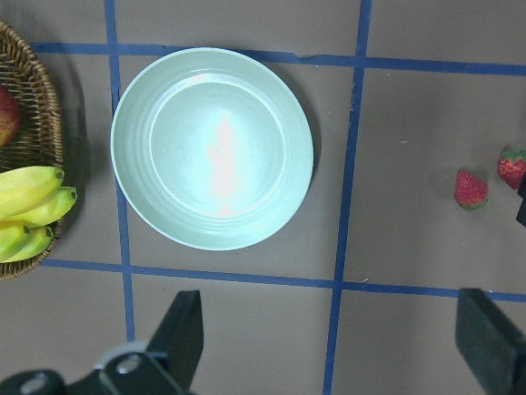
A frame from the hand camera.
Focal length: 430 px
Which half of the photo would a careless crop have to discard to lose the part of the basket at pixel 37,144, left or right?
Left
Which way should a virtual pan shift the view, left or right, so that the basket at pixel 37,144 drifts toward the centre?
Left
